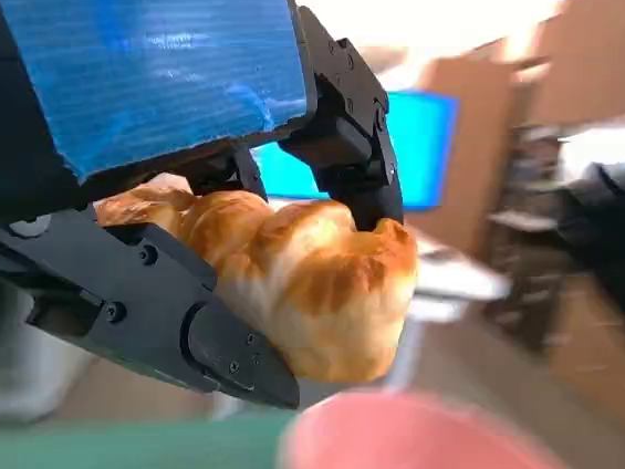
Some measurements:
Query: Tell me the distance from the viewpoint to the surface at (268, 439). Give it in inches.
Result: 17 inches.
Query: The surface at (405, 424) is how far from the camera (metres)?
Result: 0.36 metres.
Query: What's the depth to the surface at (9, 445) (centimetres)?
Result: 35 centimetres.
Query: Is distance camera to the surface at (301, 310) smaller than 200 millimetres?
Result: Yep.
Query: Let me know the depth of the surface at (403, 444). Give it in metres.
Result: 0.35 metres.
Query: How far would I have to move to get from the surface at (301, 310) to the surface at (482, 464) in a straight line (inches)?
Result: 11 inches.
